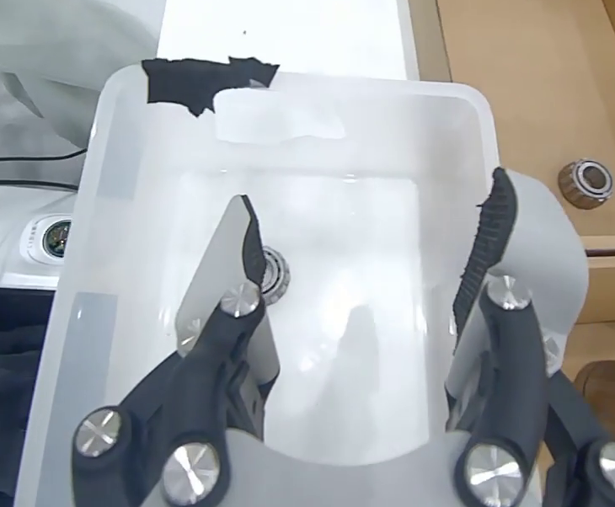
Compute the depth of the sorted bearing seen at (585,182) in camera coordinates.
(a) 409 mm
(b) 266 mm
(c) 629 mm
(b)

Determine the distance from the surface at (162,214) to the sorted bearing seen at (585,182).
(a) 301 mm
(b) 515 mm
(a)

How far back from the lens is the surface at (108,3)?
(a) 502 mm
(b) 288 mm
(a)

i need the depth for the surface at (419,410)
(a) 179 mm
(b) 356 mm
(c) 502 mm
(d) 253 mm
(d)

